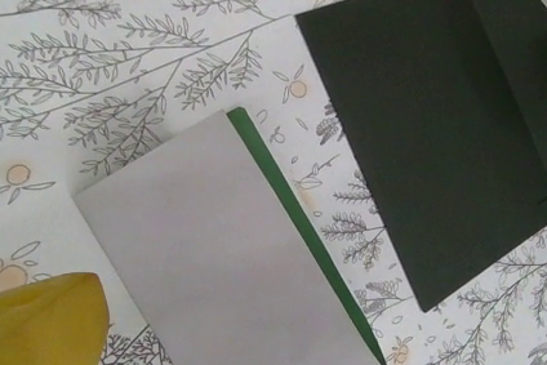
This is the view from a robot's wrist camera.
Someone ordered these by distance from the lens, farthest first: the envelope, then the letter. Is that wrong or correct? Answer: correct
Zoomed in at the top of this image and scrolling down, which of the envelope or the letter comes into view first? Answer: the envelope
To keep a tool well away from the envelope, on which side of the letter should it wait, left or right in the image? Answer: left
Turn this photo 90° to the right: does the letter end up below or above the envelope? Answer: above
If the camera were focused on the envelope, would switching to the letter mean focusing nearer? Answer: yes
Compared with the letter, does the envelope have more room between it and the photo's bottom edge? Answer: yes
